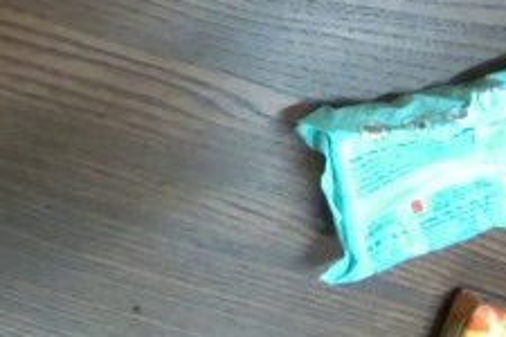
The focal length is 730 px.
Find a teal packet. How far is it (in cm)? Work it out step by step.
Location: (448, 160)
Edges: (425, 91), (461, 239)
Size in pixels = √((461 - 425)² + (239 - 91)²) = 152 px
True size ≈ 6.8 cm
Distance = focal length × true size / size in pixels = 730 × 6.8 / 152 = 32.7 cm
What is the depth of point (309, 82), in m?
0.332
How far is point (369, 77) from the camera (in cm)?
33.3
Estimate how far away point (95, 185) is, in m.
0.335
